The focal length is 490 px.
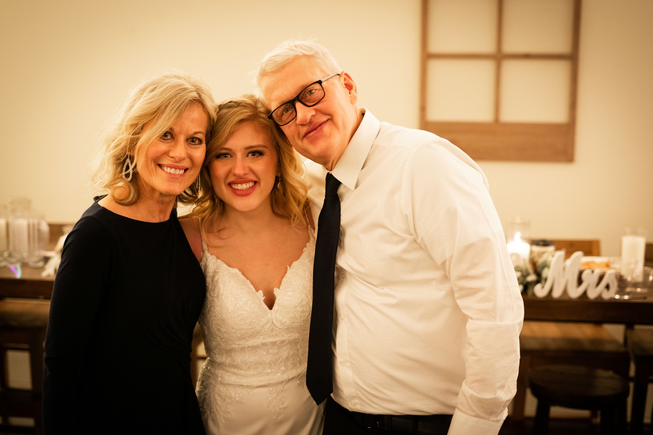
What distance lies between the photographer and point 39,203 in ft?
14.1

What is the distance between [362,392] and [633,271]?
1.85 metres

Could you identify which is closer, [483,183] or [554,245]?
[483,183]

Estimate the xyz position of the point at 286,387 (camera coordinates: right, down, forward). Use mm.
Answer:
(-138, 587, 1690)

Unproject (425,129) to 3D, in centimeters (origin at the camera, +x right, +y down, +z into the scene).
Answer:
(80, -71, 395)

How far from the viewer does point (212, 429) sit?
1718mm

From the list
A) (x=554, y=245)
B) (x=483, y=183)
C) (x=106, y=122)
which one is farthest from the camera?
(x=554, y=245)

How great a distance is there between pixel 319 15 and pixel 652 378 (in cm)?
348

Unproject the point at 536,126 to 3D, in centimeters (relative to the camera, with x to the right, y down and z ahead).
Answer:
(165, -72, 386)

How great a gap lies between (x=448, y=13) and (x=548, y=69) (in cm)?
89

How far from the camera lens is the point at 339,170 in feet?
4.91

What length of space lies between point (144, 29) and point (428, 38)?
237 cm

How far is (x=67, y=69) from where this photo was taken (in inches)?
165

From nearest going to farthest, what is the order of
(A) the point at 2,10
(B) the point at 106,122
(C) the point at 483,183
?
(C) the point at 483,183, (B) the point at 106,122, (A) the point at 2,10

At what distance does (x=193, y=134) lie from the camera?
1.54 meters

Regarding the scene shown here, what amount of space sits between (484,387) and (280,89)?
40.0 inches

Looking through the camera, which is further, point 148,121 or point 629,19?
point 629,19

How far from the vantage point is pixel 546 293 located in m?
2.39

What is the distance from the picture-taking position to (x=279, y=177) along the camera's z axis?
6.12ft

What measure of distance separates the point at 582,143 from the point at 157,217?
3.52 metres

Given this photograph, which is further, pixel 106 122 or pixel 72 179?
pixel 72 179

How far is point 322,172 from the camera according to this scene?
1918 millimetres

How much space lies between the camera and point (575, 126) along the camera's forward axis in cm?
386
